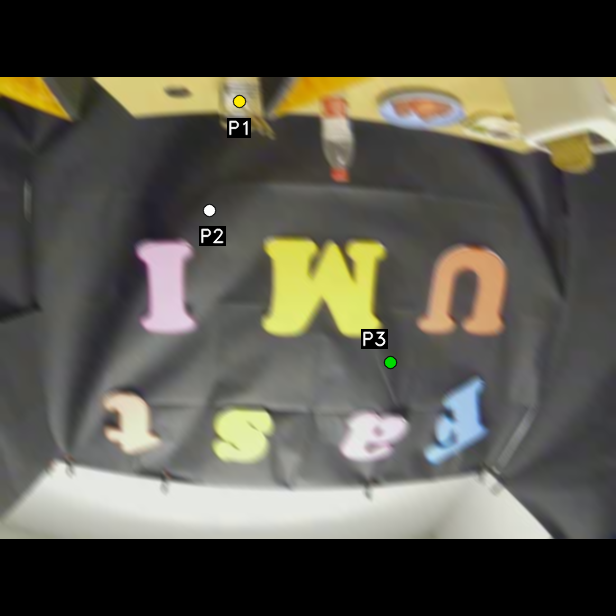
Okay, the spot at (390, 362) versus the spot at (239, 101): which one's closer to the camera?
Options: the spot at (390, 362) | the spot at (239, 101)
the spot at (239, 101)
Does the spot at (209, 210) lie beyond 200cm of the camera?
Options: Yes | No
No
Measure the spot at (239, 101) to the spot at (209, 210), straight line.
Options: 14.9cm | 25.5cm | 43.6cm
43.6cm
